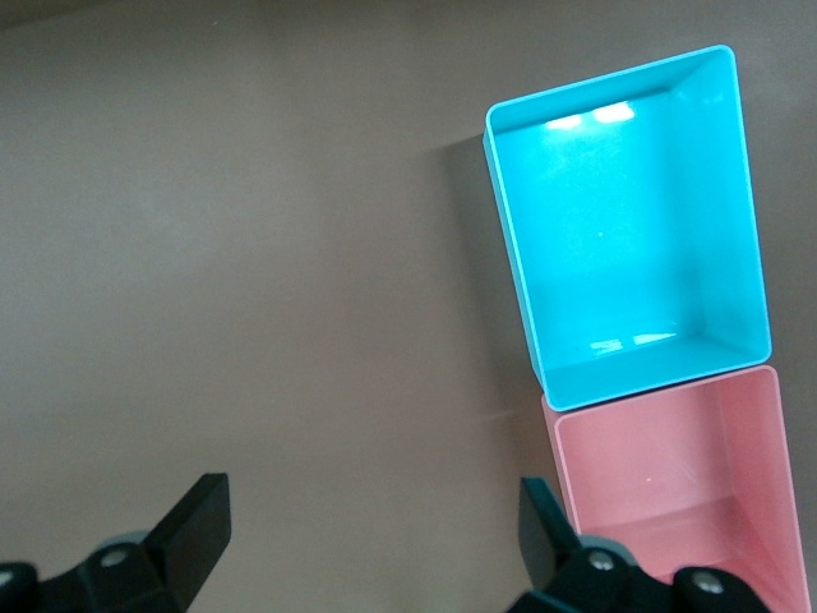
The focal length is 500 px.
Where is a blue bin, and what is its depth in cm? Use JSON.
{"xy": [619, 169], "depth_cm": 57.6}
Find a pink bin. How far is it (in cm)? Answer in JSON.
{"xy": [677, 473], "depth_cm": 64.1}
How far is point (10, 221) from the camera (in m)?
0.59
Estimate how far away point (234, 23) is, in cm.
55.1
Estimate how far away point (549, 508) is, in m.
0.13
